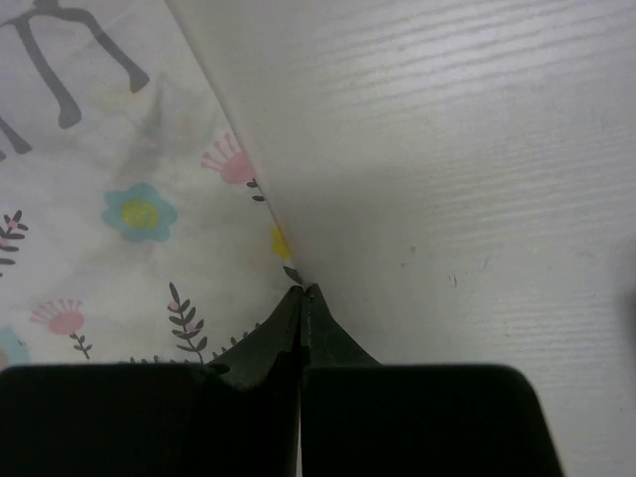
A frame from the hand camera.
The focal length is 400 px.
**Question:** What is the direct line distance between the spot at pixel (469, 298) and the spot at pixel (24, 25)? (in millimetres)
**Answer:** It comes to 187 mm.

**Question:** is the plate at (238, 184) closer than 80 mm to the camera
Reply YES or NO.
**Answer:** I can't find the plate in this picture.

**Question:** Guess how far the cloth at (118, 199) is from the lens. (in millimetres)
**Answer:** Looks like 152 mm.

